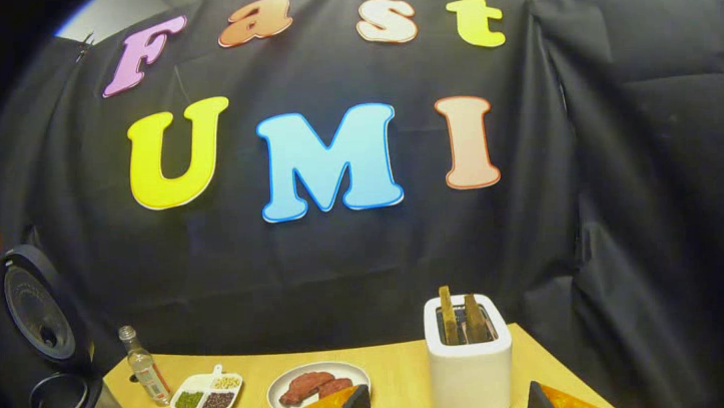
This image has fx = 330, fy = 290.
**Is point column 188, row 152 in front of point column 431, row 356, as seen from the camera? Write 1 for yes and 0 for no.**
0

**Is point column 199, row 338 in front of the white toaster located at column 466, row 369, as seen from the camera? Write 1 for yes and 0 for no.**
0

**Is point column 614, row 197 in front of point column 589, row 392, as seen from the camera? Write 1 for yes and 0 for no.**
0

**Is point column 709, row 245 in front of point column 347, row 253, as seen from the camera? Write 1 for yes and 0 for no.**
1

